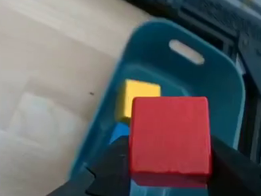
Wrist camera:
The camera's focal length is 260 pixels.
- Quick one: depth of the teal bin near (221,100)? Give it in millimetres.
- The depth is 222mm.
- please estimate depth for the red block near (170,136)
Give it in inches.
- It's 3.6in away.
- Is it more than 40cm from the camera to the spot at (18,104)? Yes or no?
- no
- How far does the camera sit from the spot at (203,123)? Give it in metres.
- Somewhere near 0.091m.
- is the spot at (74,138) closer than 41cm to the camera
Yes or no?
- yes
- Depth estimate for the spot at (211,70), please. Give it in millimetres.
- Around 222mm.
